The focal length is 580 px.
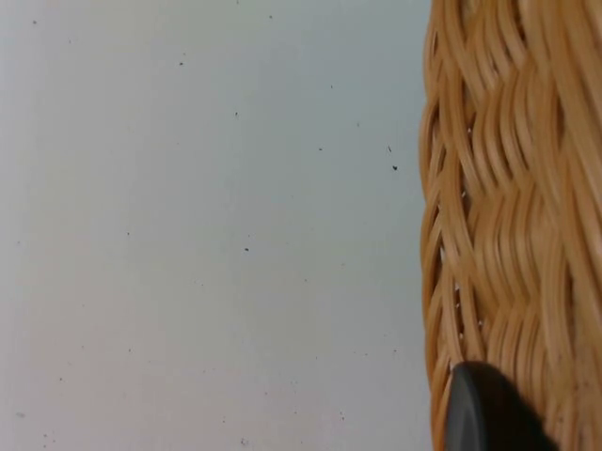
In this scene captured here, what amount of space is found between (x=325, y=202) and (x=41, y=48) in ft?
0.479

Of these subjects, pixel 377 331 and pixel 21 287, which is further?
pixel 377 331

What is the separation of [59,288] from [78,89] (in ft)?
0.290

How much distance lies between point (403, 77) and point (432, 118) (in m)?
0.202

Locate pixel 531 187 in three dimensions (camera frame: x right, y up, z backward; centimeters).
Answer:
(3.9, 0.8, -9.9)

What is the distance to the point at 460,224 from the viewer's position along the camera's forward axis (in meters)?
0.120

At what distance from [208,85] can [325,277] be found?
0.110m

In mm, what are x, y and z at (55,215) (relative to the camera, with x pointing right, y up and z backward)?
(-103, 8, -240)

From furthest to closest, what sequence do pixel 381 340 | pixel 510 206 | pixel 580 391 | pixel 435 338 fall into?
pixel 381 340 → pixel 435 338 → pixel 510 206 → pixel 580 391

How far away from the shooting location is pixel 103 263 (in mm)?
243

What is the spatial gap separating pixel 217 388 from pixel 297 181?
0.107m

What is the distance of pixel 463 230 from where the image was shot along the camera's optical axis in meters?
0.119

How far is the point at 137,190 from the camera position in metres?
0.256

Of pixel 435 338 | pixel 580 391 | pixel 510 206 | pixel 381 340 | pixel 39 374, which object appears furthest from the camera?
pixel 381 340

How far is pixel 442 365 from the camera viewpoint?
0.130 metres

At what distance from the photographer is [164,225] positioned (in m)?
0.258

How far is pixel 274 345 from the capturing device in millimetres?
266

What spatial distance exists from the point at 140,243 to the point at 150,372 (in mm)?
55

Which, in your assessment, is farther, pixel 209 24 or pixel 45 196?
pixel 209 24

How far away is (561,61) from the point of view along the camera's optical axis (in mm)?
89

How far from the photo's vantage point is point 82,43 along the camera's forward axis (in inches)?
10.29

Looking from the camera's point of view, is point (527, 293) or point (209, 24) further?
point (209, 24)

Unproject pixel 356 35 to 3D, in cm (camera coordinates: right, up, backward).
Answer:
(2.9, 11.2, -32.3)
